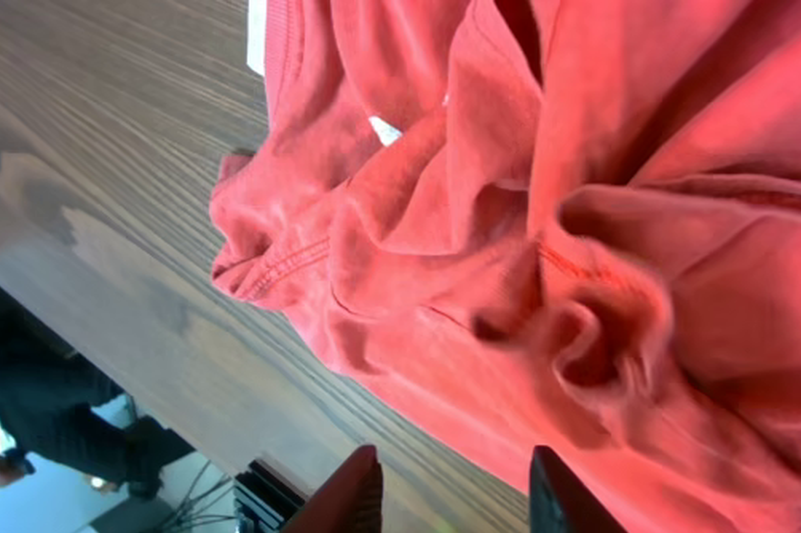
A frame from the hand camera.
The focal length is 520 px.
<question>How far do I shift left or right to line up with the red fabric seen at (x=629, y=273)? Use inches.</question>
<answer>1.9 inches right.</answer>
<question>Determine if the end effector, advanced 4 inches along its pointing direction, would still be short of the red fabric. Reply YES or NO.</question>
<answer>NO.</answer>
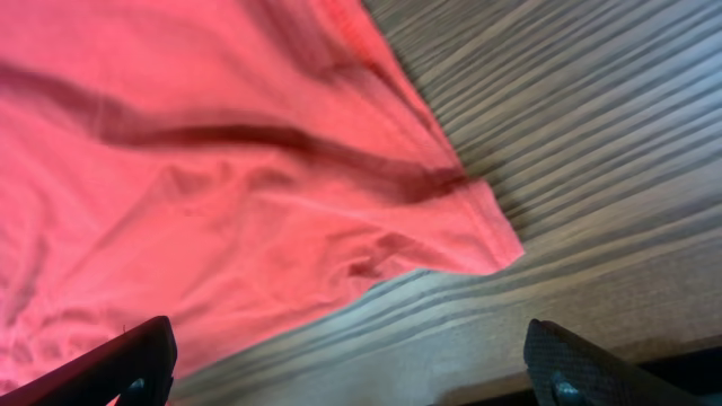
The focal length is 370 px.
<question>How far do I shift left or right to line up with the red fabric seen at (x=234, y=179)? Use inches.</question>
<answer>3.0 inches left.</answer>
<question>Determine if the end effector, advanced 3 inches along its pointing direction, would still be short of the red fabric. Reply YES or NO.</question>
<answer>YES.</answer>
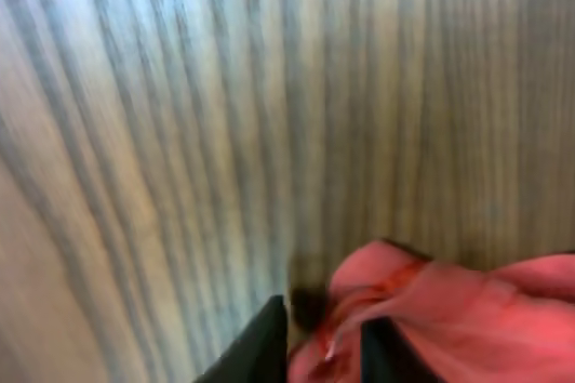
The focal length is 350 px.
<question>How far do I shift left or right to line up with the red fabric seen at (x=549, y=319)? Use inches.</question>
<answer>2.1 inches right.</answer>
